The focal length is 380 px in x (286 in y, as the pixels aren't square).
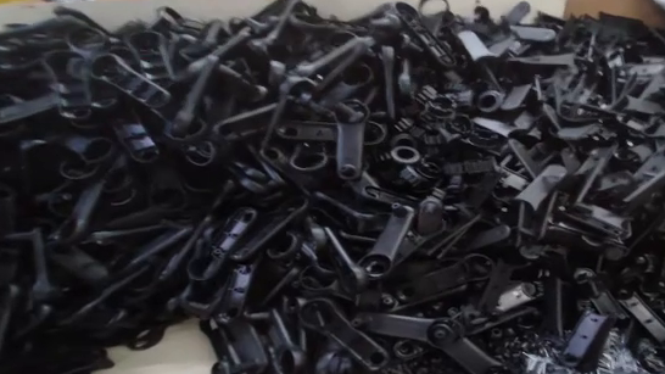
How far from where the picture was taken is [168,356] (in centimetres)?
42.9

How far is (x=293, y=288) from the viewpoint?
38.0 centimetres

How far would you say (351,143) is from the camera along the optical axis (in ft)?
1.279

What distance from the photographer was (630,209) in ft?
0.868

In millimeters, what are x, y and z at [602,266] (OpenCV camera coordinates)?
(252, 98, 300)

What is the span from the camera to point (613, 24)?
45.4 centimetres

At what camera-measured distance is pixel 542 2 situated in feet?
1.531

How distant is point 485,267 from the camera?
329 millimetres

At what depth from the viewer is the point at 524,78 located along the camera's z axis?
1.371 ft

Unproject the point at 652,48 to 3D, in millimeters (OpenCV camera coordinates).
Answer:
(412, -249, 433)

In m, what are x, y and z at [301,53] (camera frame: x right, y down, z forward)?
(-0.020, -0.175, 0.453)

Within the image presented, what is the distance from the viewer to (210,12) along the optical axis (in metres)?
0.549
